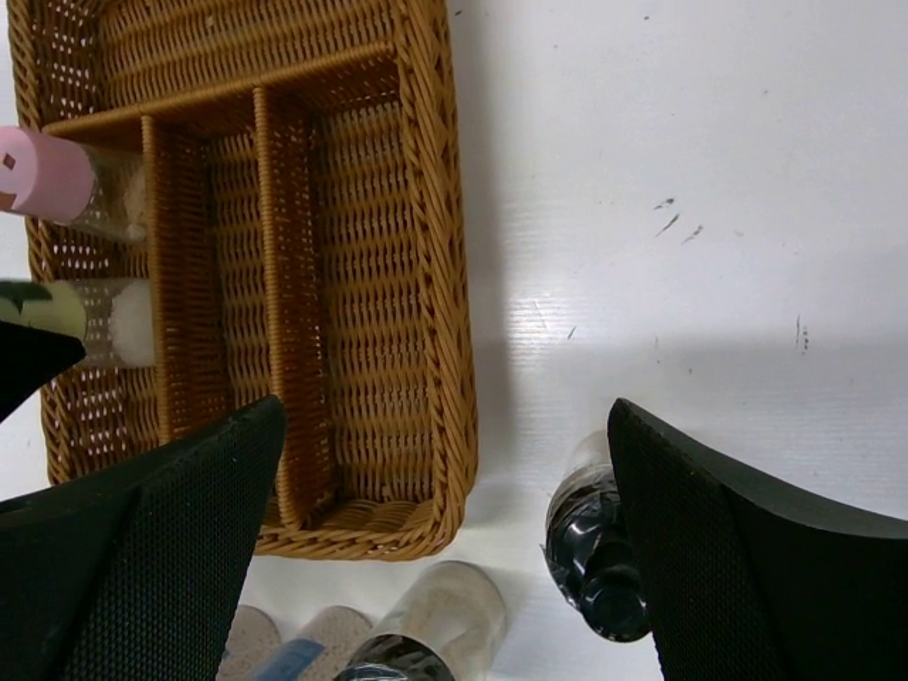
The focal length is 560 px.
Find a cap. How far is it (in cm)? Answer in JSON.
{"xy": [46, 170], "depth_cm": 29.4}
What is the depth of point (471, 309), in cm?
33.7
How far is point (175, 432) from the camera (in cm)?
34.2
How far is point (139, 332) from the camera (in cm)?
35.5
